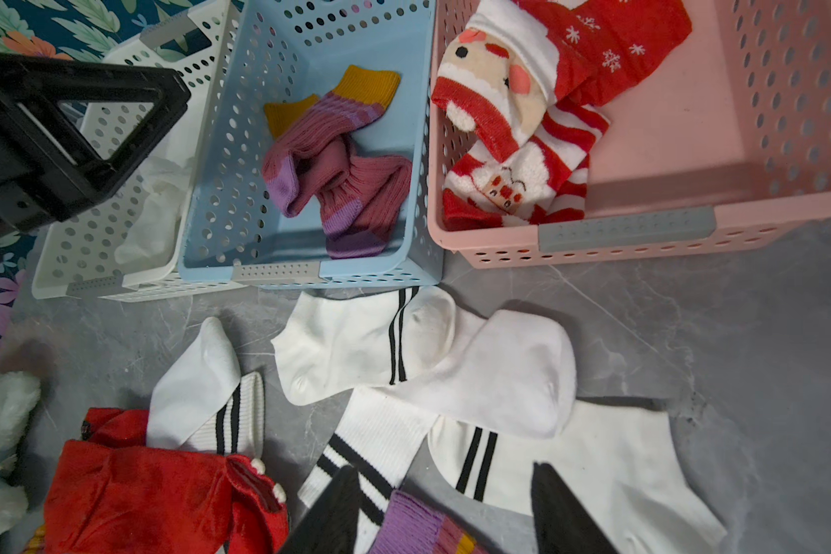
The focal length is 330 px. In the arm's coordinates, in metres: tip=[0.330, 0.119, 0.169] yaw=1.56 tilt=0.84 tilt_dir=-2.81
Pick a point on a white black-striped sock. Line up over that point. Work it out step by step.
White black-striped sock: at (382, 431)
Spot straight below the gripper: (514, 440)
Gap right in the picture ≈ -0.104 m
Gap up in the picture ≈ 0.003 m
Picture right, in the arm's axes = (cos(yaw), sin(yaw)) = (cos(1.56), sin(1.56)) = (0.011, 1.000)
Picture up, in the arm's axes = (-sin(yaw), cos(yaw)) = (-1.000, 0.011)
Move = gap right × picture right + gap up × picture up = -0.104 × (0.011, 1.000) + 0.003 × (-1.000, 0.011) = (-0.004, -0.104) m
Target = tip + move = (0.330, 0.119) + (-0.004, -0.104) = (0.326, 0.015) m
Length of the move = √((-0.004)² + (-0.104)²) = 0.104 m
Already lined up (within 0.02 m)? 0.104 ≥ 0.02, so no
